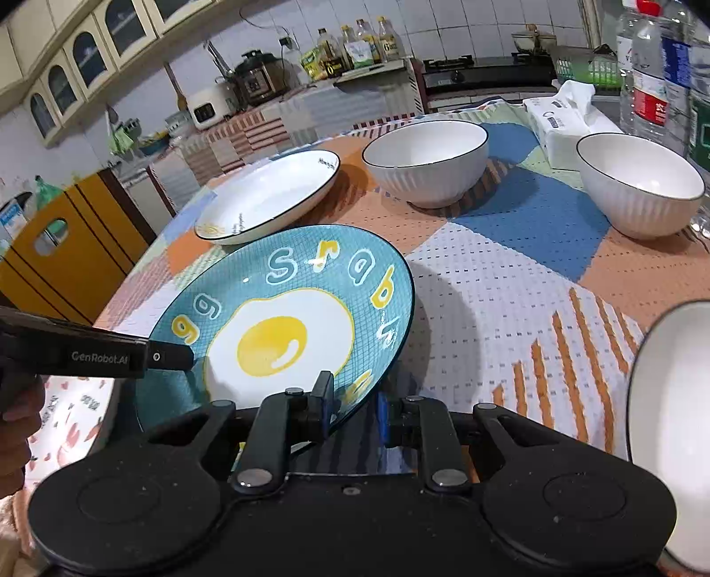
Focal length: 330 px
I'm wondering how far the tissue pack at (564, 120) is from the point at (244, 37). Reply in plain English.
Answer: They're about 164.1 centimeters apart.
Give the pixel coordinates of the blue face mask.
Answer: The camera can't see the blue face mask from here.
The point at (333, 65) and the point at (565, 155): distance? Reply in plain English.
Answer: Roughly 135.1 centimeters.
